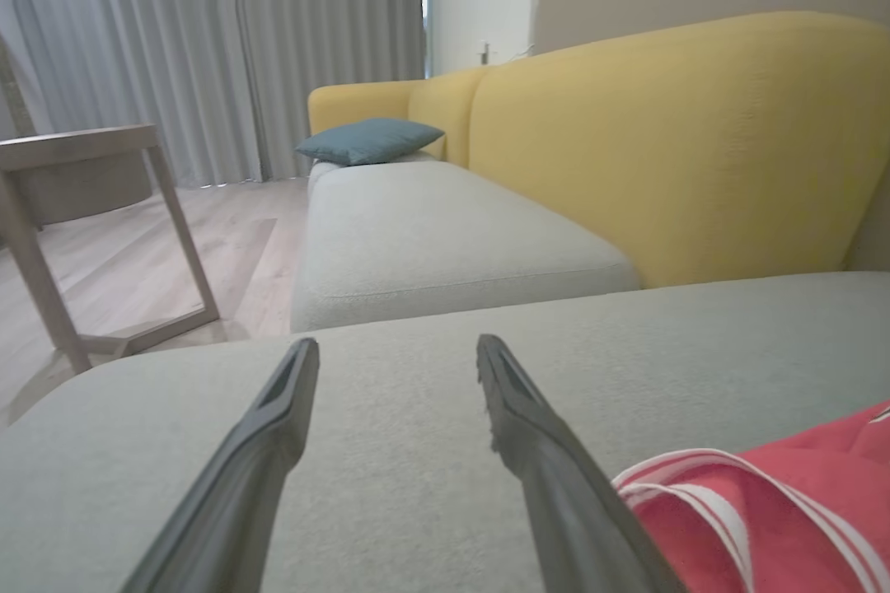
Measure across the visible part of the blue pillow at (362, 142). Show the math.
Physical span ≈ 65.2 cm
Edge pixels: (296, 148), (443, 135)
Span in pixels = √((443 - 296)² + (148 - 135)²) = 148 px
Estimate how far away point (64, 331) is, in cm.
79.3
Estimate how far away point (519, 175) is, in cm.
112.1
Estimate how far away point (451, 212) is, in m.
0.81
